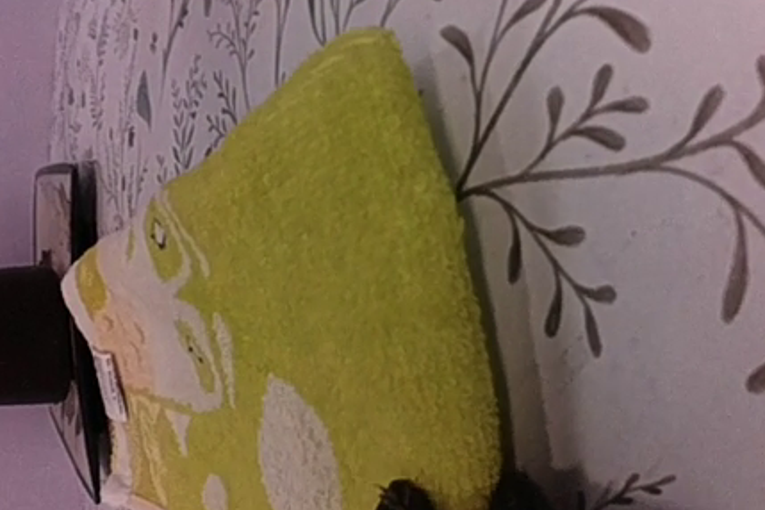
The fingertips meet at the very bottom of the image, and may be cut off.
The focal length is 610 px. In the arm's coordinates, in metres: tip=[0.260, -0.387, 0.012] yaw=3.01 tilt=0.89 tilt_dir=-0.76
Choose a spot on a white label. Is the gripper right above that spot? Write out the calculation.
White label: at (104, 364)
Where the gripper would land: (491, 489)
Error right in the picture ≈ -0.207 m
Error up in the picture ≈ -0.017 m (measured in the arm's xy plane; from this camera angle, the point appears above the landing spot)
Picture right, in the arm's axes = (cos(yaw), sin(yaw)) = (cos(3.01), sin(3.01)) = (-0.991, 0.131)
Picture up, in the arm's axes = (-sin(yaw), cos(yaw)) = (-0.131, -0.991)
Move = error right × picture right + error up × picture up = -0.207 × (-0.991, 0.131) + (-0.017) × (-0.131, -0.991) = (0.207, -0.010) m
Target = tip + move = (0.260, -0.387) + (0.207, -0.010) = (0.467, -0.397) m
Length of the move = √(0.207² + (-0.010)²) = 0.207 m
Lined up (within 0.02 m)? 0.207 ≥ 0.02, so no
